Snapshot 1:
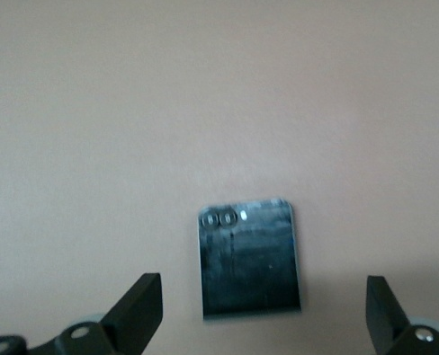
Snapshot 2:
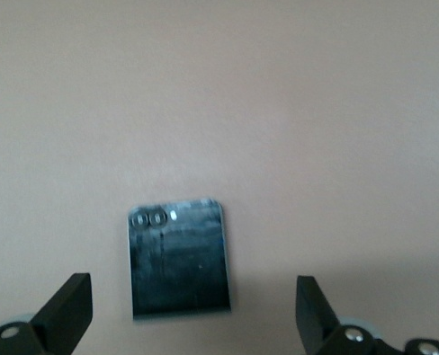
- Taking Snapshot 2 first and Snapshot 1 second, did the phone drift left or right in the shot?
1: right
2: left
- 1
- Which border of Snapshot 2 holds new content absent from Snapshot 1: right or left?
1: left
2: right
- 2
